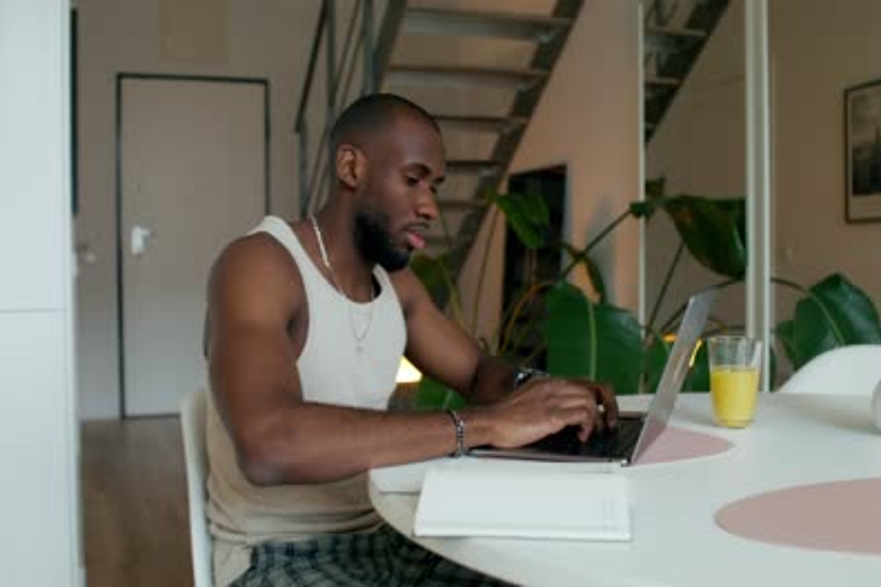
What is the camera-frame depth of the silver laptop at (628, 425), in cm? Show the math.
Opposite edges: (480, 456), (715, 290)
True size across the line of sight ≈ 37.9 cm
Apparent size = √((715 − 480)² + (456 − 290)²) = 288 px
Focal length ≈ 970 px
Distance = focal length × true size ÷ apparent size = 970 × 37.9 ÷ 288 = 127.6 cm
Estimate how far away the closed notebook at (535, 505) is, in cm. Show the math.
Opposite edges: (417, 500), (630, 504)
True size across the line of sight ≈ 20.4 cm
Apparent size = √((630 − 417)² + (504 − 500)²) = 213 px
Distance = focal length × true size ÷ apparent size = 970 × 20.4 ÷ 213 = 92.9 cm
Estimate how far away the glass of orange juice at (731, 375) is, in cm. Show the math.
Opposite edges: (733, 335), (733, 428)
True size across the line of sight ≈ 13.8 cm
Apparent size = 428 − 335 = 93 px
Distance = focal length × true size ÷ apparent size = 970 × 13.8 ÷ 93 = 143.9 cm
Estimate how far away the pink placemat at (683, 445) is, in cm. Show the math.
Opposite edges: (640, 455), (733, 445)
True size across the line of sight ≈ 12.5 cm
Apparent size = √((733 − 640)² + (455 − 445)²) = 94 px
Distance = focal length × true size ÷ apparent size = 970 × 12.5 ÷ 94 = 129.0 cm
